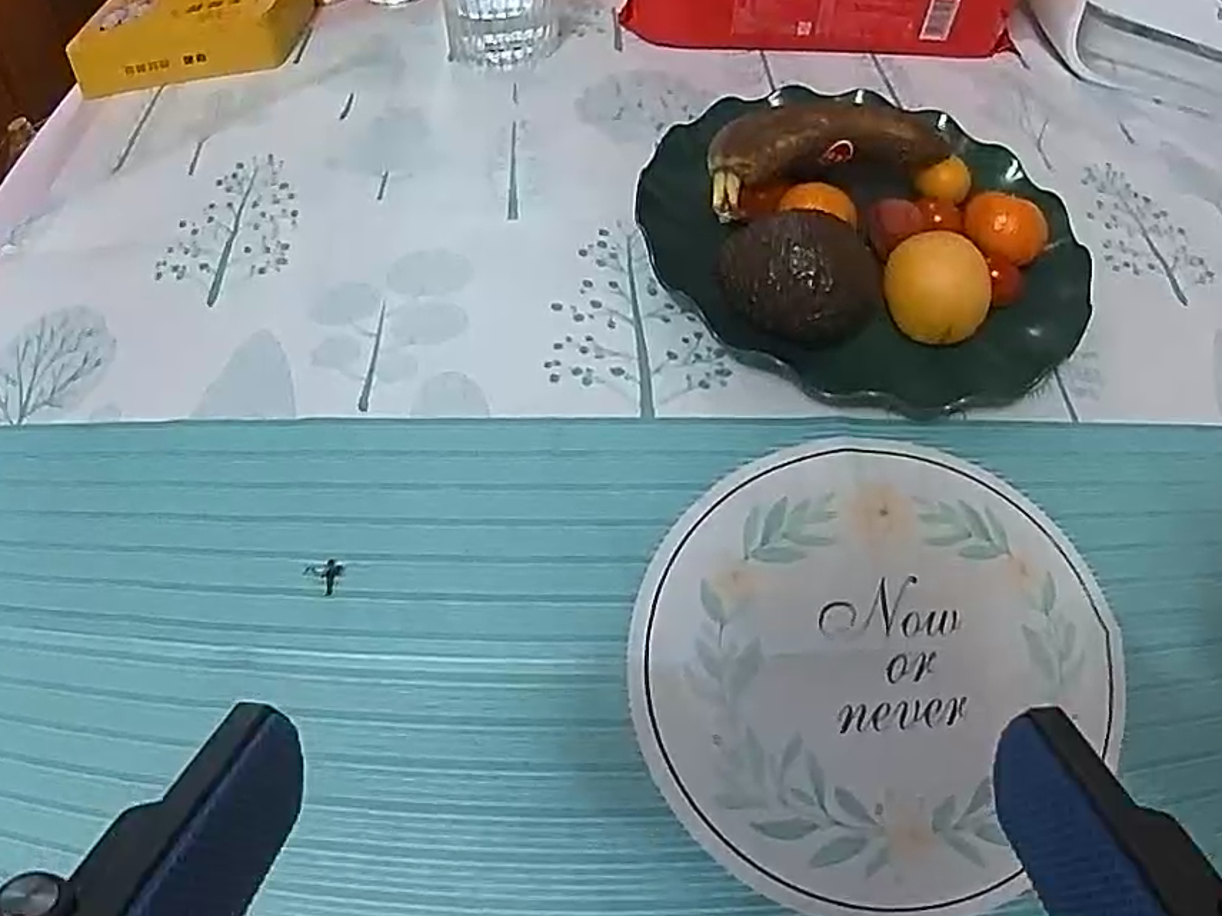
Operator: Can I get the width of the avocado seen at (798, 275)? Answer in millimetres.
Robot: That'd be about 73 mm.
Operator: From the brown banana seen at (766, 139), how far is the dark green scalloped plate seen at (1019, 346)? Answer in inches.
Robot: approx 6.3 in
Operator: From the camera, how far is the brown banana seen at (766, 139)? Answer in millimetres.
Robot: That's 400 mm.
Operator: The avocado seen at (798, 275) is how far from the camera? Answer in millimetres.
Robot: Somewhere near 365 mm.
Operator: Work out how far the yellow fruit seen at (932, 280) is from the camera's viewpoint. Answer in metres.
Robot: About 0.376 m from the camera.
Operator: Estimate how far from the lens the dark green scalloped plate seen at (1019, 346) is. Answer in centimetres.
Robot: Depth: 40.0 cm.
